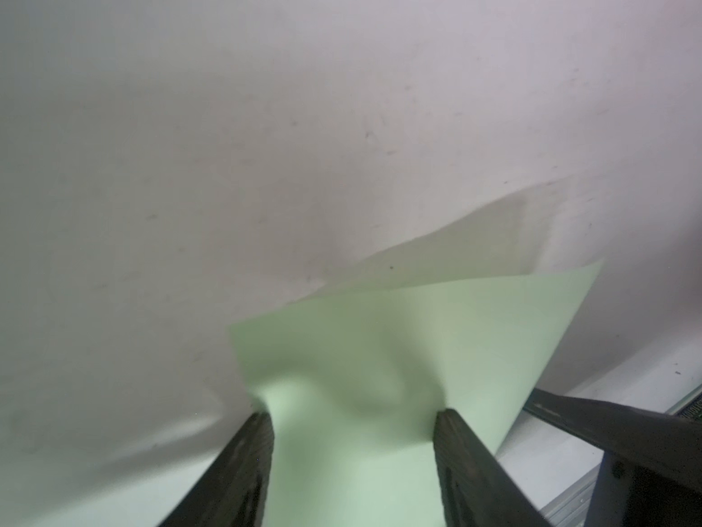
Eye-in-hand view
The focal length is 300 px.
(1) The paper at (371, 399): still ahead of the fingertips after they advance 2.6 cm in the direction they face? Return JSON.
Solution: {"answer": false}
